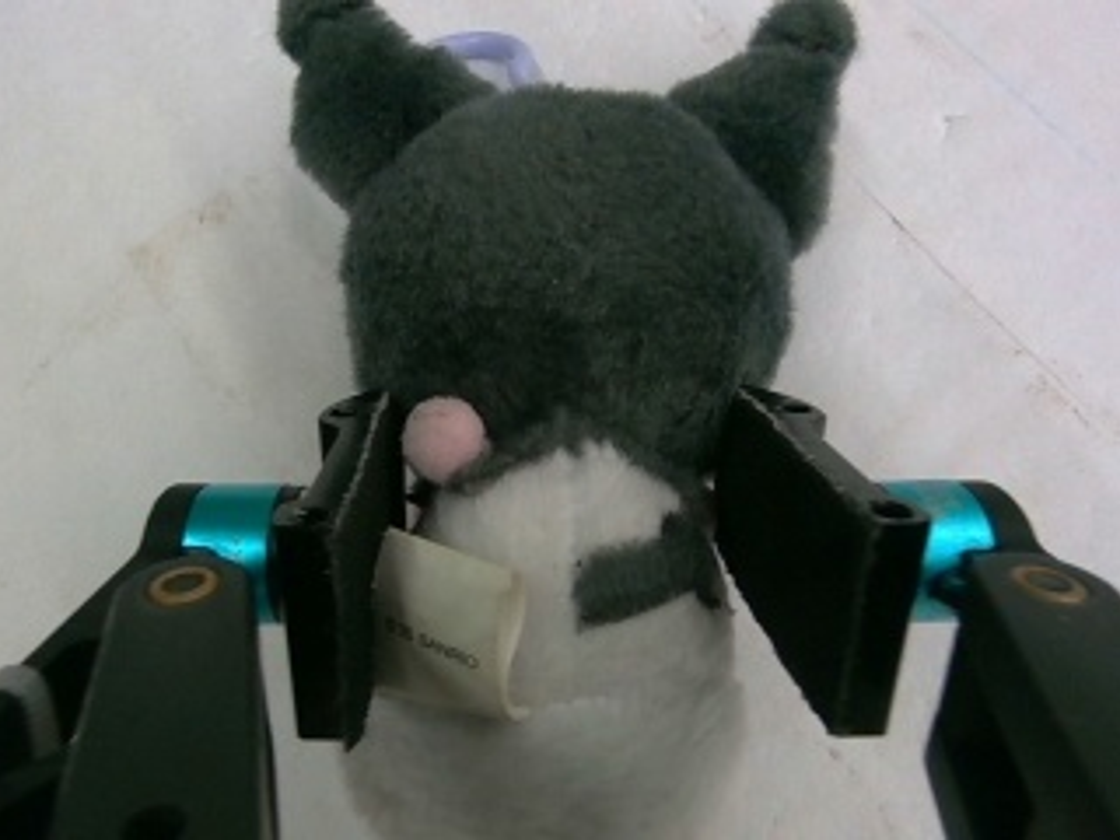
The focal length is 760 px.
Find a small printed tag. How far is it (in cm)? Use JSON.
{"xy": [449, 596], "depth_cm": 8.0}
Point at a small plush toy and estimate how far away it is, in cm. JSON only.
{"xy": [582, 222], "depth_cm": 8.2}
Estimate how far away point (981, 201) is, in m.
0.137
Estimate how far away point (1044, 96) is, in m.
0.142
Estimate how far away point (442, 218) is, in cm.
8.5
